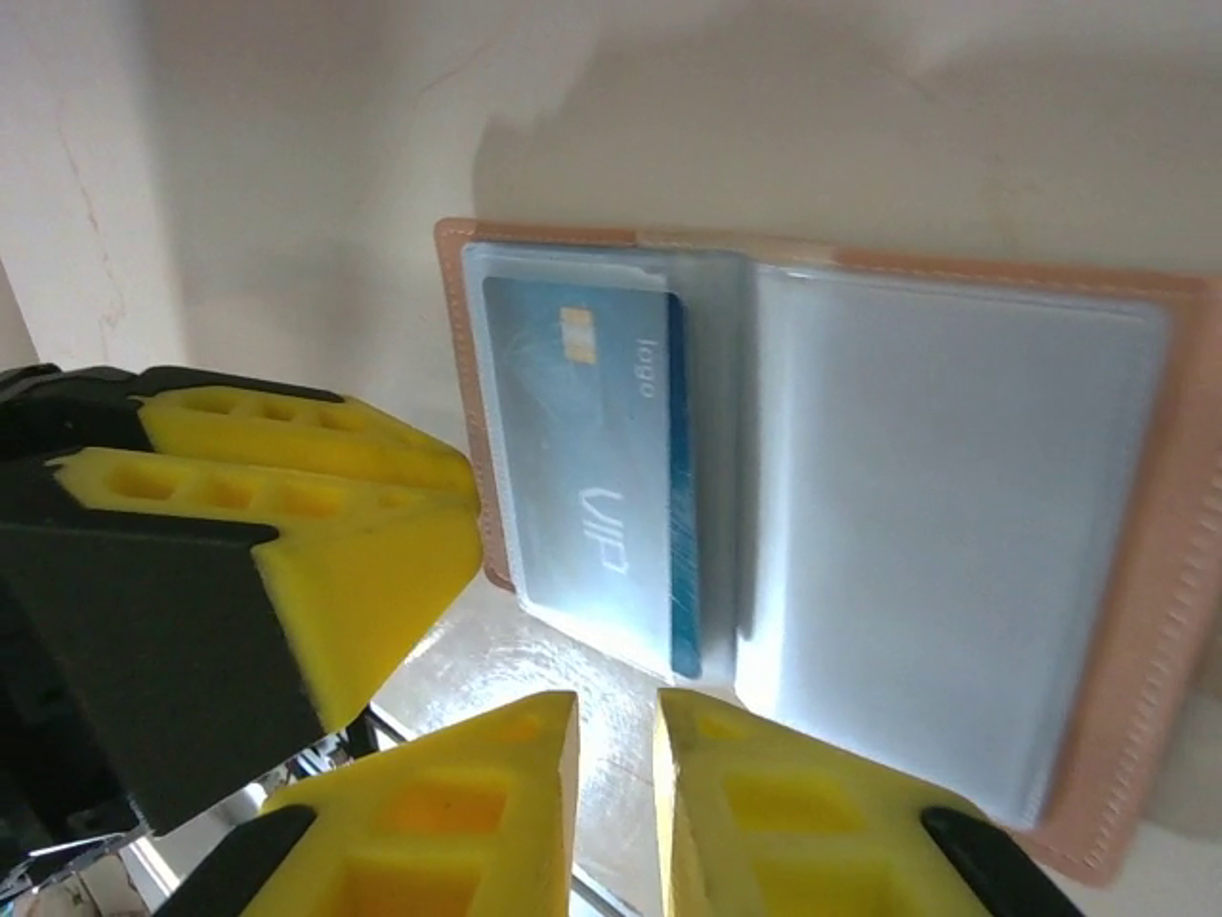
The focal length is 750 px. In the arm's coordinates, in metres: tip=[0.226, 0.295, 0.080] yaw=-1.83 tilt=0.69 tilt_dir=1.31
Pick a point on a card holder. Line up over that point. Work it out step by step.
Card holder: at (961, 501)
Where the gripper would land: (822, 538)
Gap right in the picture ≈ 0.021 m
Gap up in the picture ≈ 0.015 m
Picture right, in the arm's axes = (cos(yaw), sin(yaw)) = (cos(-1.83), sin(-1.83)) = (-0.256, -0.967)
Picture up, in the arm's axes = (-sin(yaw), cos(yaw)) = (0.967, -0.256)
Move = gap right · picture right + gap up · picture up = 0.021 · (-0.256, -0.967) + 0.015 · (0.967, -0.256) = (0.009, -0.024) m
New position = tip + move = (0.226, 0.295) + (0.009, -0.024) = (0.235, 0.271) m
Distance to move = √(0.009² + (-0.024)²) = 0.026 m
Lined up to begin with (within 0.02 m)? 0.026 ≥ 0.02, so no
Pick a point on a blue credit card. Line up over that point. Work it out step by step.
Blue credit card: at (587, 358)
Where the gripper would land: (822, 538)
Gap right in the picture ≈ -0.052 m
Gap up in the picture ≈ 0.024 m
Picture right, in the arm's axes = (cos(yaw), sin(yaw)) = (cos(-1.83), sin(-1.83)) = (-0.256, -0.967)
Picture up, in the arm's axes = (-sin(yaw), cos(yaw)) = (0.967, -0.256)
Move = gap right · picture right + gap up · picture up = -0.052 · (-0.256, -0.967) + 0.024 · (0.967, -0.256) = (0.037, 0.044) m
New position = tip + move = (0.226, 0.295) + (0.037, 0.044) = (0.263, 0.339) m
Distance to move = √(0.037² + 0.044²) = 0.057 m
Lined up to begin with (within 0.02 m)? 0.057 ≥ 0.02, so no
